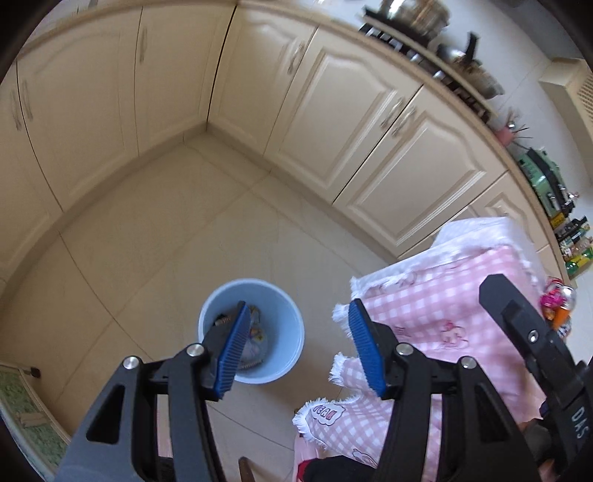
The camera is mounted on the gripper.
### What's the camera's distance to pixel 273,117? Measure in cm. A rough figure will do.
85 centimetres

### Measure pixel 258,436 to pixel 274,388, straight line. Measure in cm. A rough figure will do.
19 centimetres

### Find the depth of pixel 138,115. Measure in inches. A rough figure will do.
24 inches

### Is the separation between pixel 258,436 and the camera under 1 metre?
yes

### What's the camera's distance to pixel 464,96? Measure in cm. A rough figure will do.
60 centimetres

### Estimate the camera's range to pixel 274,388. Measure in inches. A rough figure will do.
25 inches

